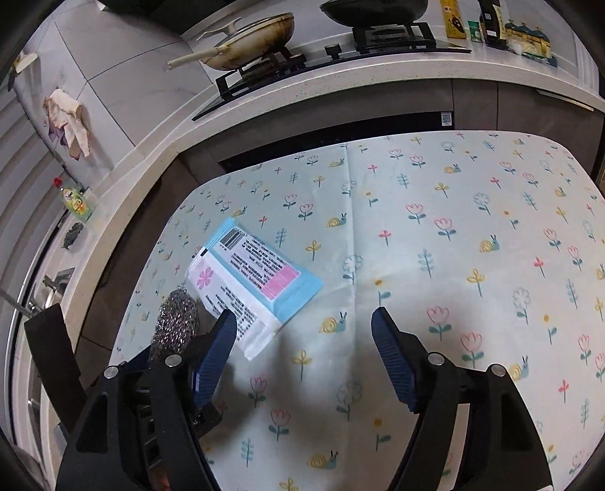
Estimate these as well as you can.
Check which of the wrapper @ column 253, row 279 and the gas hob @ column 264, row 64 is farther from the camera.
gas hob
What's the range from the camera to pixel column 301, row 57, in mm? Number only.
418
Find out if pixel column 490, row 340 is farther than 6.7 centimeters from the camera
Yes.
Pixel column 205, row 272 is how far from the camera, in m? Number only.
0.214
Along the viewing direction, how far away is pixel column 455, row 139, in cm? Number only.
21.7
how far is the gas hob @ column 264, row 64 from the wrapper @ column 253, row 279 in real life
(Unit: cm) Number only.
70.7
